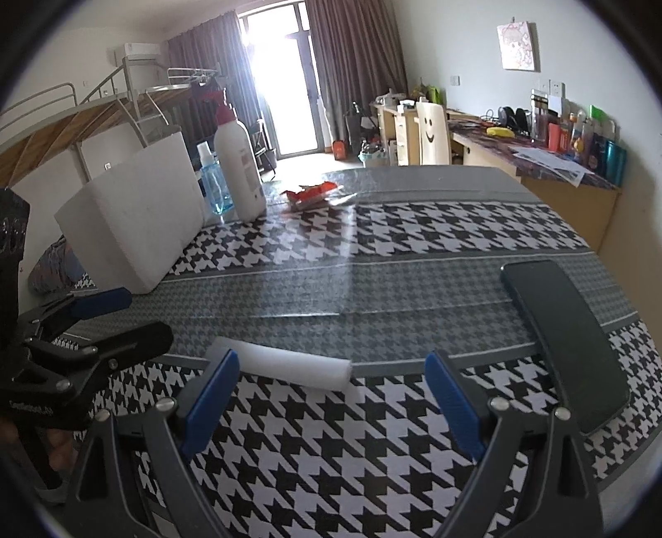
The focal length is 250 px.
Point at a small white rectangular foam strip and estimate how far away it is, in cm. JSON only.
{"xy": [286, 364], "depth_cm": 15.3}
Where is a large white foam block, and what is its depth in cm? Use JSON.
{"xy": [137, 219], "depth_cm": 22.7}
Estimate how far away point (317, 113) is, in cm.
309.3
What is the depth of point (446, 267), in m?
0.215
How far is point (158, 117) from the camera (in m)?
1.382
